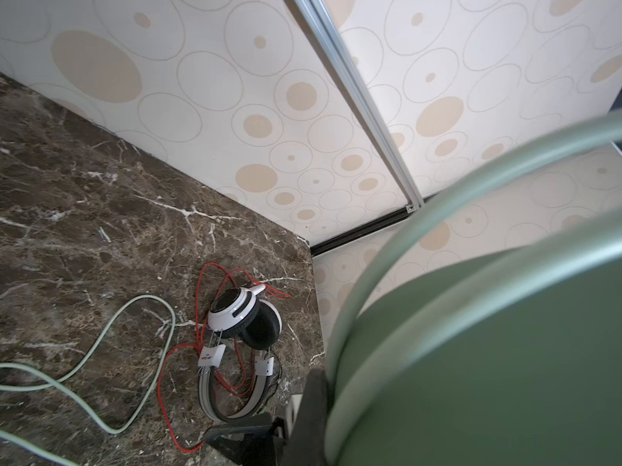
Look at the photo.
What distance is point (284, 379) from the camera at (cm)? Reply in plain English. Looks like 65.6 centimetres.
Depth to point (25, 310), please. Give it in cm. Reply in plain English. Close to 34.5 centimetres.
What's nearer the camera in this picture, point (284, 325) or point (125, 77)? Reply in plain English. point (125, 77)
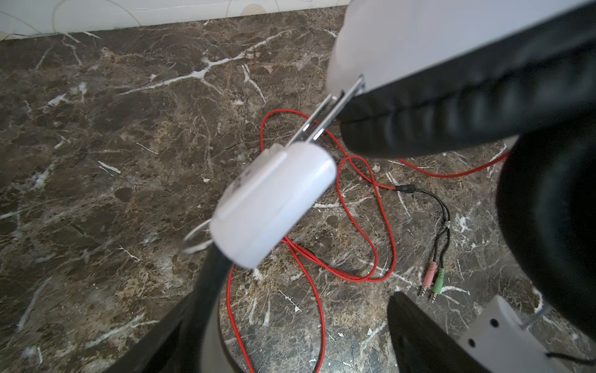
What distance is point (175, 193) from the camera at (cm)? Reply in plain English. Looks like 24.5 centimetres.
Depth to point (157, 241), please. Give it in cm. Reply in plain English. Close to 22.6 centimetres.
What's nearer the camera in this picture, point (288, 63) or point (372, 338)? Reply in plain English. point (372, 338)
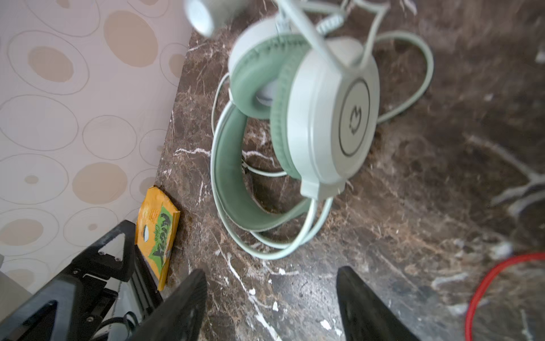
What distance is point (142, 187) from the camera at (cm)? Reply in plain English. Looks like 55.4 centimetres.
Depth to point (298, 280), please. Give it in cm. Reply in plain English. Close to 21.2 centimetres.
